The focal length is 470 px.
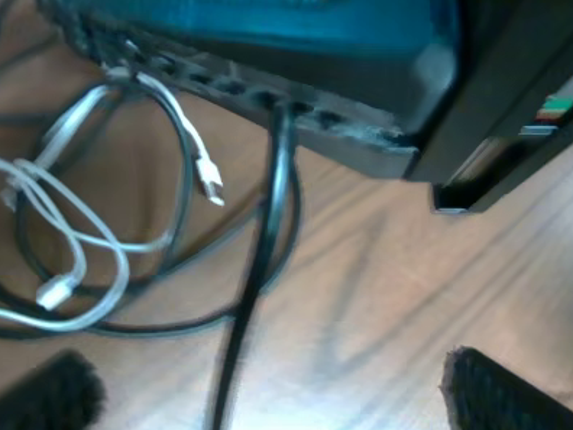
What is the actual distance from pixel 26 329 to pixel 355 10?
240mm

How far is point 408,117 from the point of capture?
74 mm

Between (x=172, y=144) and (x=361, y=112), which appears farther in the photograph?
(x=172, y=144)

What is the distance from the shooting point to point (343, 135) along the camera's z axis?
0.088 m

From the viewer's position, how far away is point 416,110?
2.83 inches

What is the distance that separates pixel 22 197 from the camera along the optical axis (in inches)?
9.94

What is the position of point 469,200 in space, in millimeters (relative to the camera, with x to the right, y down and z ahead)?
(46, -4, 119)

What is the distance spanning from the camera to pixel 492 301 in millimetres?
318

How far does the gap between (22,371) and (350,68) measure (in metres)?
0.242

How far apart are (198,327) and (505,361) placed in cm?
20.1

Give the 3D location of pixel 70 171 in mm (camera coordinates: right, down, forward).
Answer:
(-123, -25, 263)

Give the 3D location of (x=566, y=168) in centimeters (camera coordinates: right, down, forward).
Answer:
(21.2, -3.5, 36.1)

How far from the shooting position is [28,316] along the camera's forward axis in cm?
23.8

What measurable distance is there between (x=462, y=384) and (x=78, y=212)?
0.229 m

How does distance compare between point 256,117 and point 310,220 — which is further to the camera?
point 310,220

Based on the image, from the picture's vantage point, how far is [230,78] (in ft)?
0.278

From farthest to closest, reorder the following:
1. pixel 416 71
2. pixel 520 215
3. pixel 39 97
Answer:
pixel 520 215 > pixel 39 97 > pixel 416 71

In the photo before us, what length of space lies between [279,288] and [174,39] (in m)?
0.214

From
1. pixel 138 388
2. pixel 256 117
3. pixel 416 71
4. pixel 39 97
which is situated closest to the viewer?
pixel 416 71

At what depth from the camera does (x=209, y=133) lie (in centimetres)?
29.0

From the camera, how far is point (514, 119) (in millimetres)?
73

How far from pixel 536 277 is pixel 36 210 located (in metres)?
0.324

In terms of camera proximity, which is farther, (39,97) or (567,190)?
(567,190)
